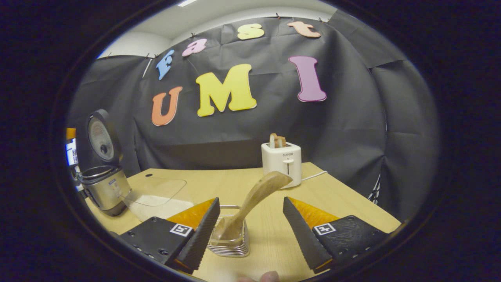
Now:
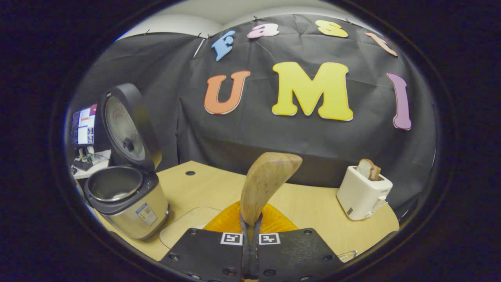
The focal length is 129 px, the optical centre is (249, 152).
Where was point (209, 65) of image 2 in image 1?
[154, 84]
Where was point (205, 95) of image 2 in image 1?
[152, 112]
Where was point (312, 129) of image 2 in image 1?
[227, 121]
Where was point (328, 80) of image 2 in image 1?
[235, 80]
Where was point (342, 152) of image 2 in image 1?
[253, 133]
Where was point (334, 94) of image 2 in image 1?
[239, 90]
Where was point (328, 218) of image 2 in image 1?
[247, 185]
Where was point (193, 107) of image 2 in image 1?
[145, 123]
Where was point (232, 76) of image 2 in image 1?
[170, 92]
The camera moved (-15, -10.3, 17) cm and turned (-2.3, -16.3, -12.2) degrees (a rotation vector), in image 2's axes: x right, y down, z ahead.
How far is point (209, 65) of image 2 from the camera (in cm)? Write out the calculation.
In image 1: (154, 84)
Lens distortion: too large to triangulate
Estimated depth: about 75.7 cm
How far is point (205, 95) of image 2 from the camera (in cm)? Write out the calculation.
In image 1: (152, 112)
Lens distortion: too large to triangulate
Estimated depth: about 79.3 cm
